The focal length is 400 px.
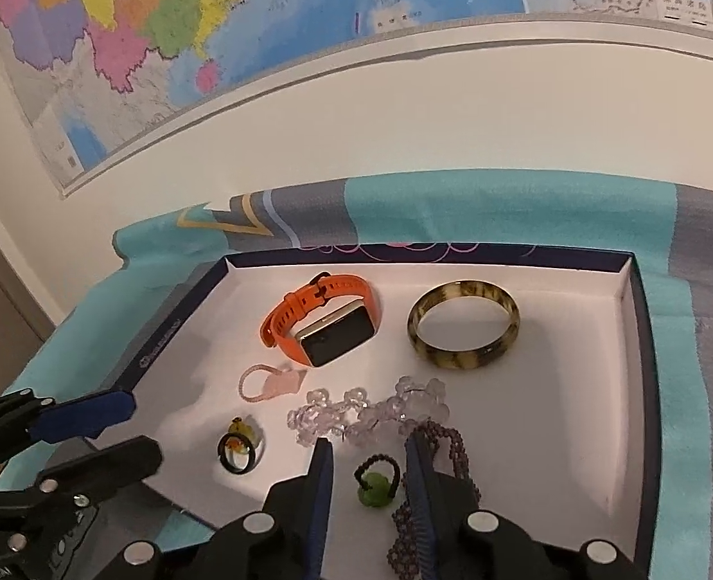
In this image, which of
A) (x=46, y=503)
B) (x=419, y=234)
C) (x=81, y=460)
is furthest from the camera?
(x=419, y=234)

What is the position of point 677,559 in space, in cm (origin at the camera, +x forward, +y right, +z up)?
(8.3, 12.1, -9.4)

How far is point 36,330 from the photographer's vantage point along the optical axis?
108.6cm

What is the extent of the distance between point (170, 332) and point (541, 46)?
0.326m

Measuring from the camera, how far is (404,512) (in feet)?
0.457

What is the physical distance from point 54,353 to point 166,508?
13.59 inches

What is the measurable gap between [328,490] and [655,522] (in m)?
0.103

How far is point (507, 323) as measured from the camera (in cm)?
20.2

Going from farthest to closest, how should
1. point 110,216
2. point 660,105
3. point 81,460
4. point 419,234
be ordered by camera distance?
point 110,216 > point 419,234 > point 660,105 > point 81,460

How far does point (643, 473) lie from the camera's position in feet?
0.335

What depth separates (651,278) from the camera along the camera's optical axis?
19.1 cm

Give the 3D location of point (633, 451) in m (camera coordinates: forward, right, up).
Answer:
(0.121, 0.113, -0.061)

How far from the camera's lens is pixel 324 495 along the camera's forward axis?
87mm

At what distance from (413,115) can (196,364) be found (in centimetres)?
23.9

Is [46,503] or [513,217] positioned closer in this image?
[46,503]

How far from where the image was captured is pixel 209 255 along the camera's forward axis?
432 millimetres

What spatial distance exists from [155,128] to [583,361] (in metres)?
0.470

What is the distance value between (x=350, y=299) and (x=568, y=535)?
0.192 m

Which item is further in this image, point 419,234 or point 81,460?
point 419,234

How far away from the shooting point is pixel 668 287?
179mm

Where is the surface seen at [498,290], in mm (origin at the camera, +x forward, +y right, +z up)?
(212, 80, 1)

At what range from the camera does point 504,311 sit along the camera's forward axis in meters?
0.209

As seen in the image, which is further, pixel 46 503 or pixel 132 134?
pixel 132 134
